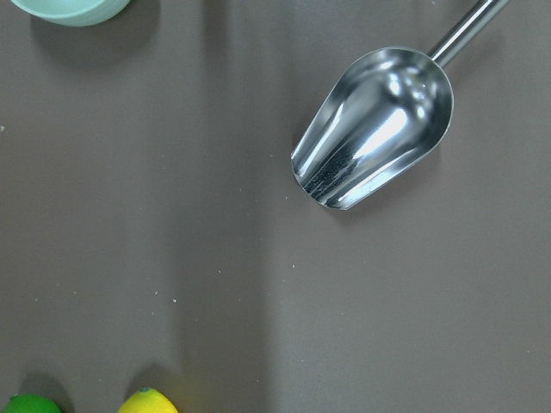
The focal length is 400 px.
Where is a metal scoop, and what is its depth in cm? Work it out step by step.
Location: (383, 116)
Opposite edges: (366, 55), (444, 133)
Size in the image = sqrt((444 - 366)**2 + (133 - 55)**2) = 110 px
Real size ~ 9.0 cm
Depth = focal length * real size / size in the image = 400 * 9.0 / 110 = 32.7 cm
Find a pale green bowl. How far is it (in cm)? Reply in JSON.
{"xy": [73, 13], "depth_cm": 33.8}
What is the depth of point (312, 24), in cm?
37.6
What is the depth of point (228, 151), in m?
0.378
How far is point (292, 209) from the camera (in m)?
0.372
